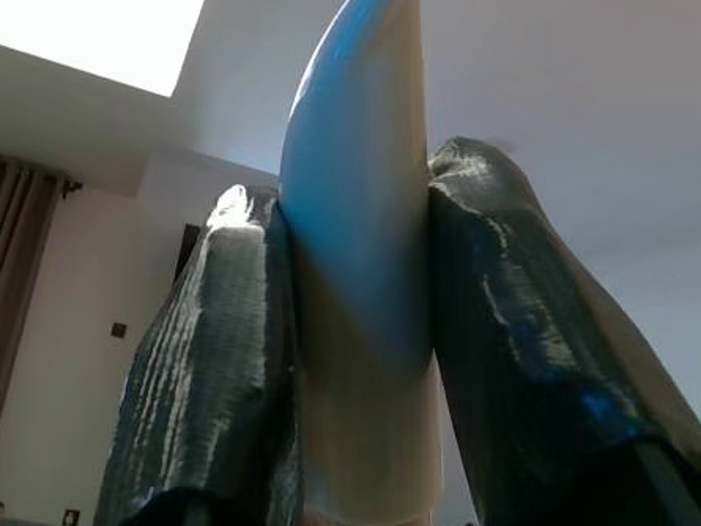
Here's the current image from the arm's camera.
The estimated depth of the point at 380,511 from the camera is 98 mm.
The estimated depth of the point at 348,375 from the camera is 87 mm.
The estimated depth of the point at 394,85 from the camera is 80 mm.
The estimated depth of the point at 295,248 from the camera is 82 mm.
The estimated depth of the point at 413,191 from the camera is 79 mm.
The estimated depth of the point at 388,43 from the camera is 79 mm.
